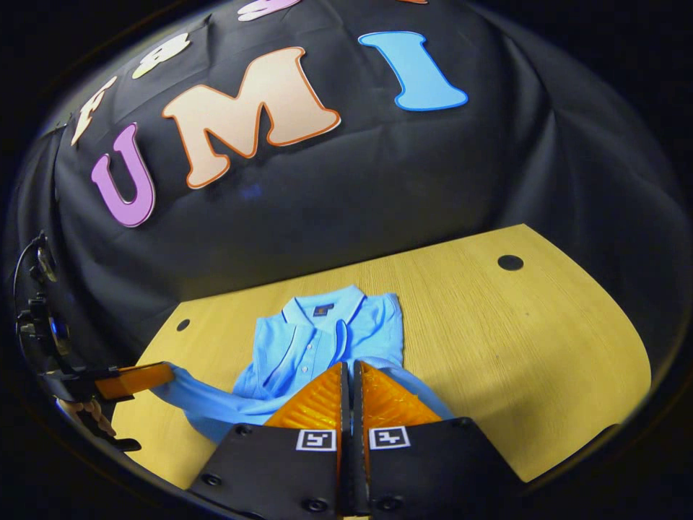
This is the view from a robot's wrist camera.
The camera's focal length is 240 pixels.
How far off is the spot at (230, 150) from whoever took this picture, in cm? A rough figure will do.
38 centimetres

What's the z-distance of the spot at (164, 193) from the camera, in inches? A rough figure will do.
15 inches

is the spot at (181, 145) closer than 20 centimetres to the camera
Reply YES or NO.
NO

